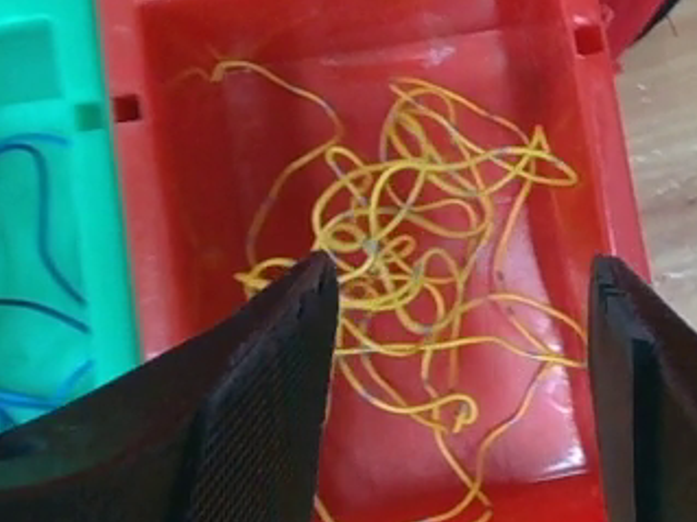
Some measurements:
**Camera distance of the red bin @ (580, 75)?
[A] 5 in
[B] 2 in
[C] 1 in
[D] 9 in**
D

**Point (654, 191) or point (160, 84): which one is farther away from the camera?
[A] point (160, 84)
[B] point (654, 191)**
B

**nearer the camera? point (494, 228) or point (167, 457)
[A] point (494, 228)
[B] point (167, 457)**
B

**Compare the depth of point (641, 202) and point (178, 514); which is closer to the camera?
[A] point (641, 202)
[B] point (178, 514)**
B

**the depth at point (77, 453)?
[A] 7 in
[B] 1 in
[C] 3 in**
C

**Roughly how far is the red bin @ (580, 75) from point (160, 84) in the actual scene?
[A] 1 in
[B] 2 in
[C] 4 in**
C

